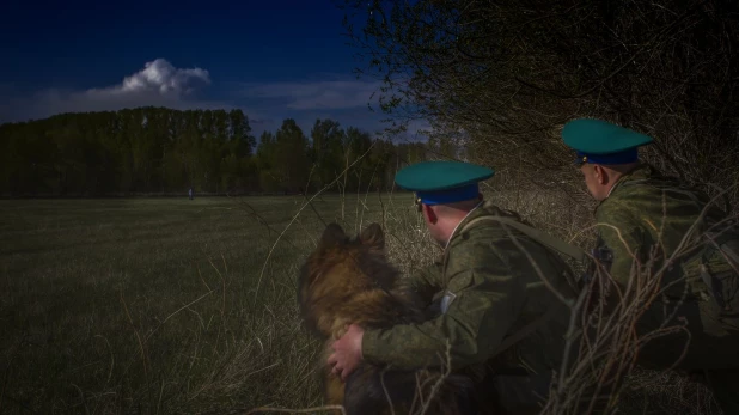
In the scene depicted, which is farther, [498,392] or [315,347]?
[315,347]

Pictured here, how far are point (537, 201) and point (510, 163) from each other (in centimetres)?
93

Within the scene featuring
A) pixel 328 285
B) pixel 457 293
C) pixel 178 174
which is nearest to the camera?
pixel 457 293

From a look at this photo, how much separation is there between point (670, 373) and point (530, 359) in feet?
8.00

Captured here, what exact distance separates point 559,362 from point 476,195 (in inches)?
38.0

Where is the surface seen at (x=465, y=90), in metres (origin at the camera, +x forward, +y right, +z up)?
(7.44, 1.45, 1.76)

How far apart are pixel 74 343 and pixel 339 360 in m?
4.99

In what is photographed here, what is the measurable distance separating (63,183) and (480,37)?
79.2 meters

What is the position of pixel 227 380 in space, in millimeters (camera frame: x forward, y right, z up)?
(3830, -1096, -1341)

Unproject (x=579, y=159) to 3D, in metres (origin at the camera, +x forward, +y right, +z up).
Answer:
(3.48, 1.48, 0.34)

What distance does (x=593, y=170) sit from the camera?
11.2 feet

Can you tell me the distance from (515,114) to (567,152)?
0.93m

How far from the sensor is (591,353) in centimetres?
167

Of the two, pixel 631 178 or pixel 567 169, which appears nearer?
pixel 631 178

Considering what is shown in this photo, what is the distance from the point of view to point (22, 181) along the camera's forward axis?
6375 centimetres

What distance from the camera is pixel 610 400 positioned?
188 centimetres

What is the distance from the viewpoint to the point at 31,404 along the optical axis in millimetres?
4008

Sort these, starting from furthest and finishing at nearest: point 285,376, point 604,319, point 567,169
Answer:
1. point 567,169
2. point 285,376
3. point 604,319

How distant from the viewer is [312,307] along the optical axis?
2.70 meters

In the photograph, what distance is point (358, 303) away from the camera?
252 centimetres

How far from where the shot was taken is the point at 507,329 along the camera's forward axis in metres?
2.22

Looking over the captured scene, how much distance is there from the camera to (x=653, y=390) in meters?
4.16

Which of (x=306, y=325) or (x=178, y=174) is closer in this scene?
(x=306, y=325)
